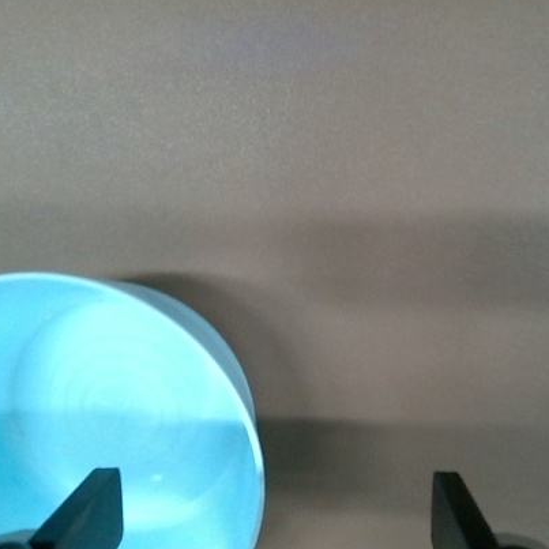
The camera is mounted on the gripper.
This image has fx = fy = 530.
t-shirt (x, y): not in frame
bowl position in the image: (56, 412)
